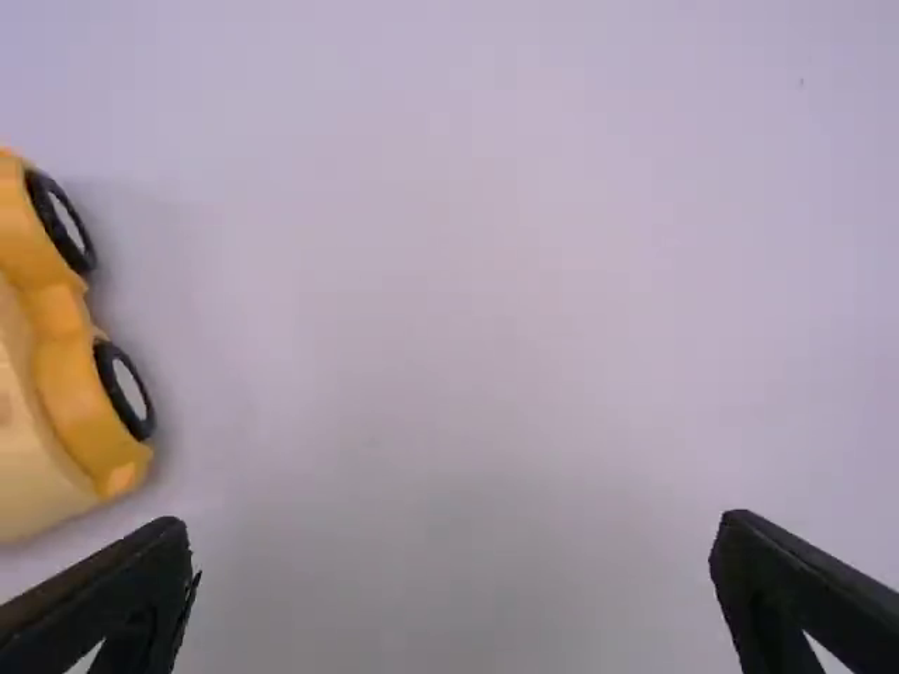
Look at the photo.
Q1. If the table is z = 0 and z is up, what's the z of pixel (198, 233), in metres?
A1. 0.000

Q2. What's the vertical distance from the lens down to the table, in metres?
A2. 0.166

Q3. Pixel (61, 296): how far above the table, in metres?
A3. 0.021

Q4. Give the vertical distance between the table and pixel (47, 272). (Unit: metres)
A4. 0.023

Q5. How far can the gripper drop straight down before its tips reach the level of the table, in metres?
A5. 0.069

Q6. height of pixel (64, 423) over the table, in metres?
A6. 0.031

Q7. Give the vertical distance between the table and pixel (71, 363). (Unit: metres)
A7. 0.030

